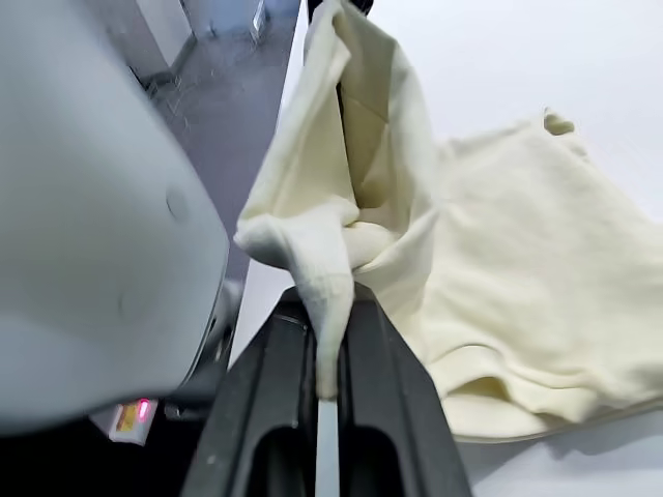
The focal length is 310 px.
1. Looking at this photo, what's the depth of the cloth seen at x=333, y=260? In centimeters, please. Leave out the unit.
6.9
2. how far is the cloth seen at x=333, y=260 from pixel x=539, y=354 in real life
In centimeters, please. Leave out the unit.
16.0
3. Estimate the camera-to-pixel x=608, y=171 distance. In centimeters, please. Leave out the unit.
22.9
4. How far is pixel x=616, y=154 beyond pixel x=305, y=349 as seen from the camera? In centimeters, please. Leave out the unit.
17.2
